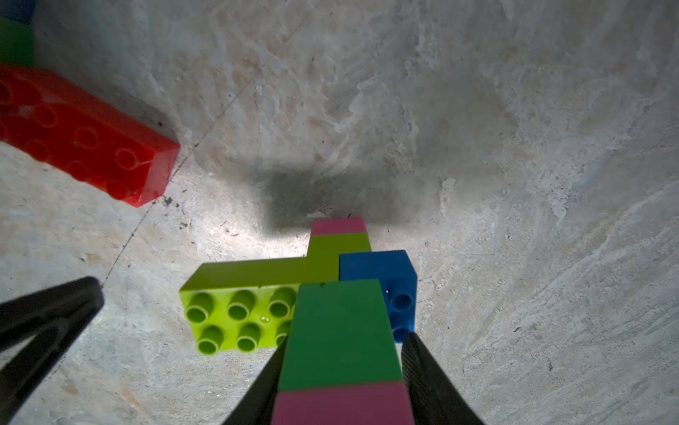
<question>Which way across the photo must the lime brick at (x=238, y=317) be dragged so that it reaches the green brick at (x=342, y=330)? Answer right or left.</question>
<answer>Right</answer>
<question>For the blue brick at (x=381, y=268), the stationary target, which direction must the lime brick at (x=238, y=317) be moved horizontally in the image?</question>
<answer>Right</answer>
